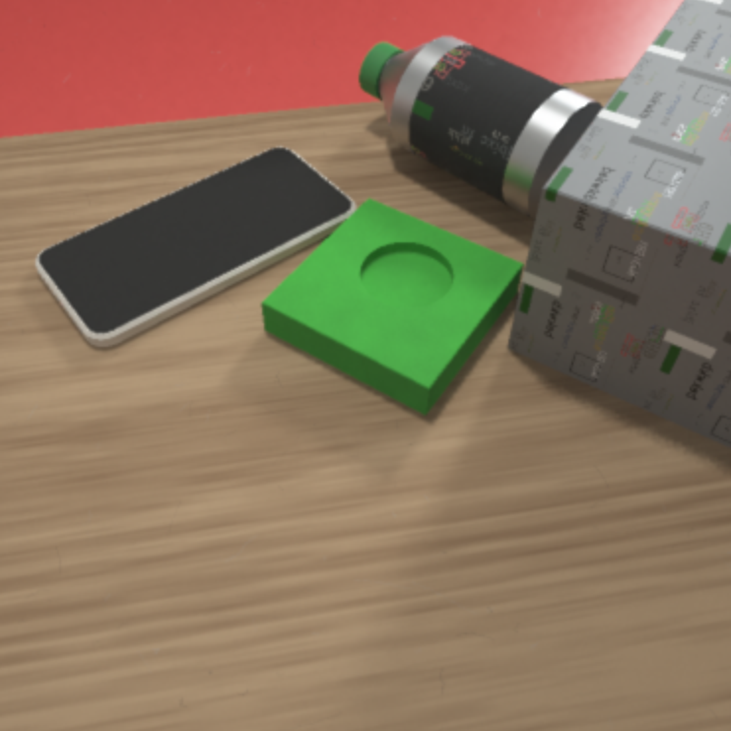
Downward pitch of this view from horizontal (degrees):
51
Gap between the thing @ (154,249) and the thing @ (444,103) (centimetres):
4.3
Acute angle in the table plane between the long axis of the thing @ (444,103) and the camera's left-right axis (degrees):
43
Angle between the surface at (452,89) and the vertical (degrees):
51
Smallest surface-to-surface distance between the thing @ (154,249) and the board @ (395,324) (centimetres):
0.7
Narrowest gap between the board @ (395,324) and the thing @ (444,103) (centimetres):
3.4
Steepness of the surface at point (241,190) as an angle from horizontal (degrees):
0
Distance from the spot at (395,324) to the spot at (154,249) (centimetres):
13.0
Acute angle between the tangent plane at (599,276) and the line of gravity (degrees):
0
